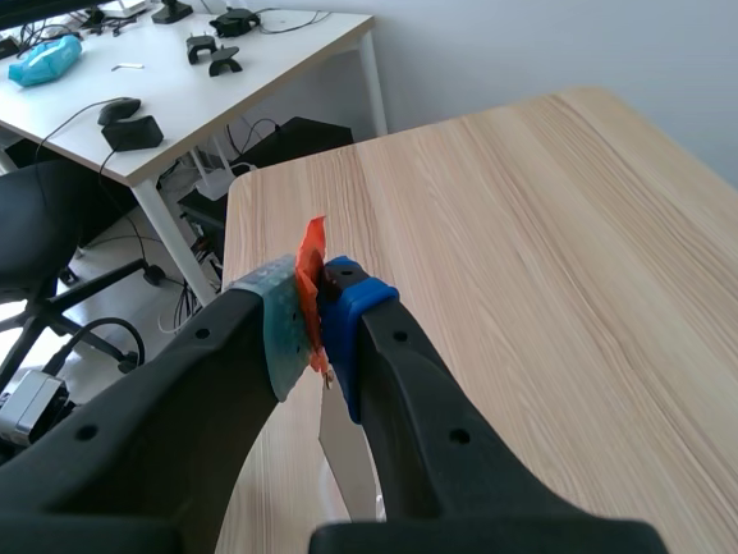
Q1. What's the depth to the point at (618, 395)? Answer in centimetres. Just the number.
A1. 42.0

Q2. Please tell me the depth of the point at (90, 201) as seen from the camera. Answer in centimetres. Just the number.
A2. 141.1

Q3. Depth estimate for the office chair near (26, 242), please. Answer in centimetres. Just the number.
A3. 120.9

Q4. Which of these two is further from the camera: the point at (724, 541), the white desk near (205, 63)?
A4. white desk near (205, 63)

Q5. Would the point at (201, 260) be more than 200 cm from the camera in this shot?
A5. Nope

